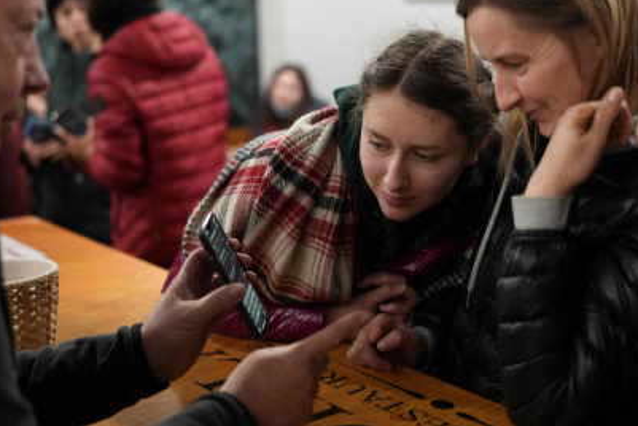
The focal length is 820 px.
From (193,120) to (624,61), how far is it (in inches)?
77.1

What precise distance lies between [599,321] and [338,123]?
0.70 m

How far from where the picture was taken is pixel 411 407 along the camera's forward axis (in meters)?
1.16

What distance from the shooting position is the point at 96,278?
1910 mm

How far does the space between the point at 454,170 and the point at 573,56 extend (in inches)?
13.5

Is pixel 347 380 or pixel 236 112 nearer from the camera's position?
pixel 347 380

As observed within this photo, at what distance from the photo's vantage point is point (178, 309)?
3.90 feet

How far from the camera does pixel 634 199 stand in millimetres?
1083

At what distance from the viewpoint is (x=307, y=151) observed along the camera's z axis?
5.05 feet

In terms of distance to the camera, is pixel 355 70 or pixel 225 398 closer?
pixel 225 398

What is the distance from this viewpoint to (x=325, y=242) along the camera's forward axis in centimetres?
151

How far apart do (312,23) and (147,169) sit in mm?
2282

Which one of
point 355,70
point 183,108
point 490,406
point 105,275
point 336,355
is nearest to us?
point 490,406

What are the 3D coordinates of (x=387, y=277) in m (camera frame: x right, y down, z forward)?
(0.13, 0.12, 1.53)

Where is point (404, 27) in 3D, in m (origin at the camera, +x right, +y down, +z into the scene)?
(0.16, -0.35, 1.55)

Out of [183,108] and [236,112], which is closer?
[183,108]

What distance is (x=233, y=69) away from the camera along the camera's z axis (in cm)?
477

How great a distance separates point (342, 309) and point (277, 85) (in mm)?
3215

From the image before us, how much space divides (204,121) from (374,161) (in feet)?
5.31

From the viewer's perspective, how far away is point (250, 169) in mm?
1548

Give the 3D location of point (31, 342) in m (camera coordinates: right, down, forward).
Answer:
(-0.46, 0.21, 1.34)

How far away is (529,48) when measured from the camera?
1168mm

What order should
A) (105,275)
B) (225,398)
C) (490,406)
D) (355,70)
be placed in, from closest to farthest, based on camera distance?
(225,398)
(490,406)
(105,275)
(355,70)
